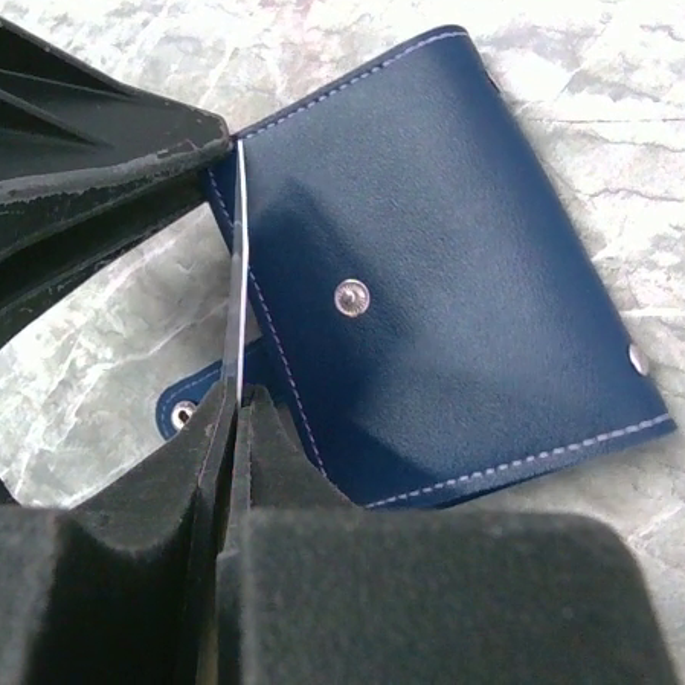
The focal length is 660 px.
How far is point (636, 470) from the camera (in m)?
0.145
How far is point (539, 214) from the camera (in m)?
0.148
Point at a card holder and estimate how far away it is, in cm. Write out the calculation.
Position in the image: (453, 363)
Edges: (307, 96), (510, 484)
Apparent span = √((510 - 307)² + (484 - 96)²) = 438 px
Real span ≈ 10.6 cm
Distance from the camera = focal length × real span / apparent span = 660 × 10.6 / 438 = 16.0 cm
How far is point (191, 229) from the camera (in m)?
0.215
